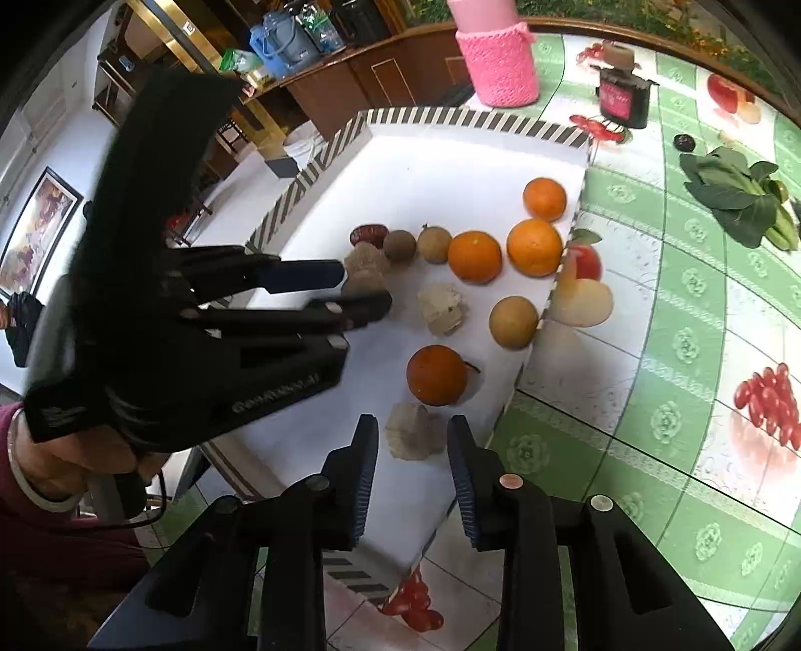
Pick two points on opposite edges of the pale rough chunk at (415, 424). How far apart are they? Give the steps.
Real size ≈ 3.1 cm
Endpoints: (414, 460), (416, 402)
Apparent size = √((416 - 414)² + (460 - 402)²) = 58 px
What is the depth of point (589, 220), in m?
0.177
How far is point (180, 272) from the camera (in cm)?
11.0
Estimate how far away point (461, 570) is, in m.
0.130
